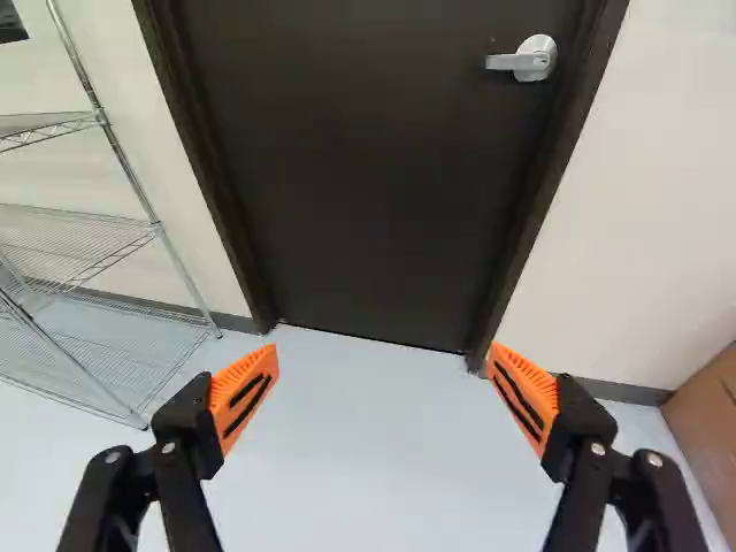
* **lens-to-point at x=135, y=377 distance:** 110.9 cm
* **depth to the point at x=177, y=520:** 8.2 cm
* **the point at x=630, y=400 depth from viewpoint:** 106.1 cm
* **lens-to-point at x=434, y=190 distance:** 74.9 cm
* **the point at x=669, y=50 distance from lens:** 43.0 cm
* **range to the point at x=481, y=346:** 103.7 cm
* **the point at x=407, y=225 depth:** 84.2 cm
